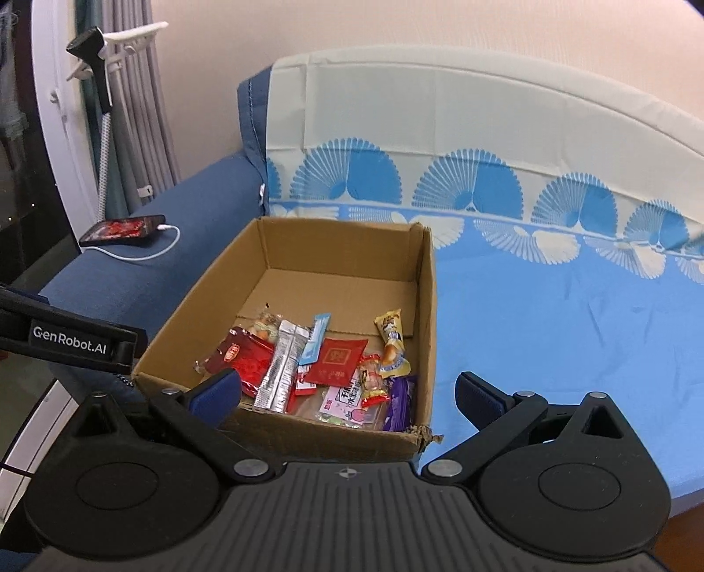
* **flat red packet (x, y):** (336, 361)
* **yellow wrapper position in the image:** (392, 340)
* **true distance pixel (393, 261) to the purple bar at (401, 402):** 0.249 m.
